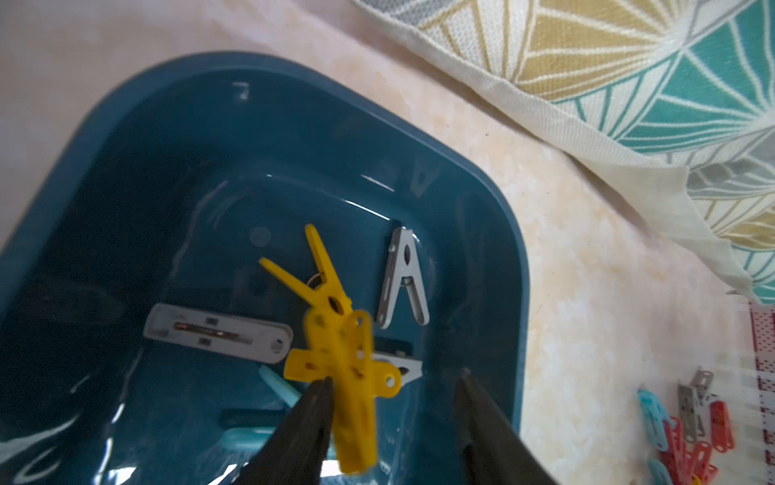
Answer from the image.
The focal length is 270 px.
Camera frame vertical offset sign from the gripper's centerline for the patterned pillow at (641,83): up
the patterned pillow at (641,83) left/right of gripper: right
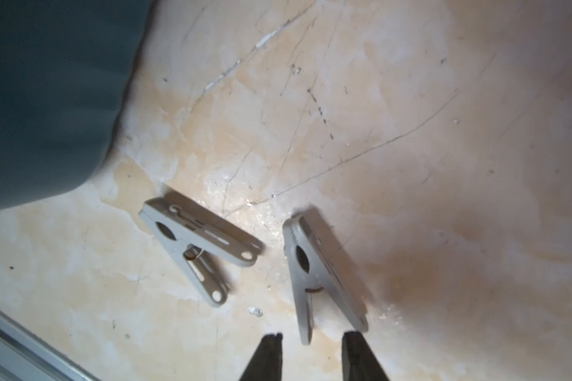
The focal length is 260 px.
Camera frame vertical offset sign from the gripper's centerline for the grey clothespin at (313,274): up
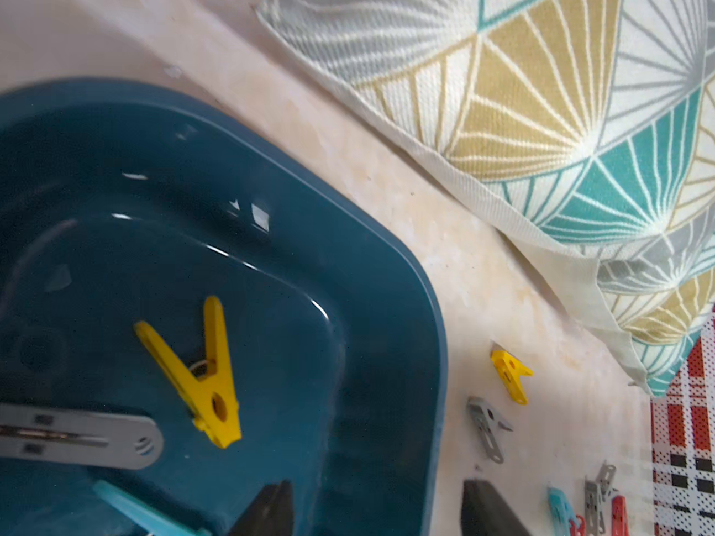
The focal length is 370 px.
Camera frame vertical offset sign from the gripper's centerline for the cushion at (559,84): up
